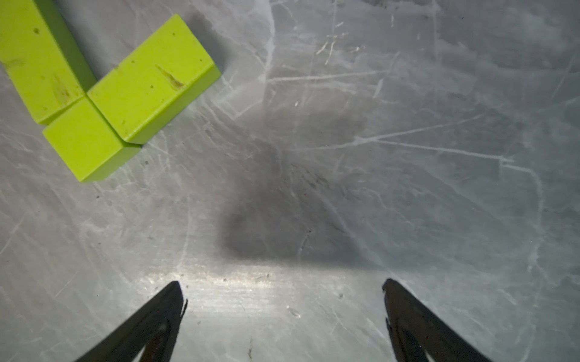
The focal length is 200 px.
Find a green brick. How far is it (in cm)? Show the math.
Position in the image: (91, 148)
Opposite edges: (64, 161), (109, 125)
Span in pixels = √((109 - 64)² + (161 - 125)²) = 58 px
Actual span ≈ 2.9 cm
Depth = focal length · actual span / span in pixels = 200 · 2.9 / 58 = 10.0 cm
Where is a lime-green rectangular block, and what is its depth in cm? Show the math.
Position in the image: (168, 71)
Opposite edges: (110, 122), (199, 43)
Span in pixels = √((199 - 110)² + (122 - 43)²) = 119 px
Actual span ≈ 6.1 cm
Depth = focal length · actual span / span in pixels = 200 · 6.1 / 119 = 10.3 cm
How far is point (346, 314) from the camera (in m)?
0.130
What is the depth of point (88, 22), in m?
0.117
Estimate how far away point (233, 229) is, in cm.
12.5
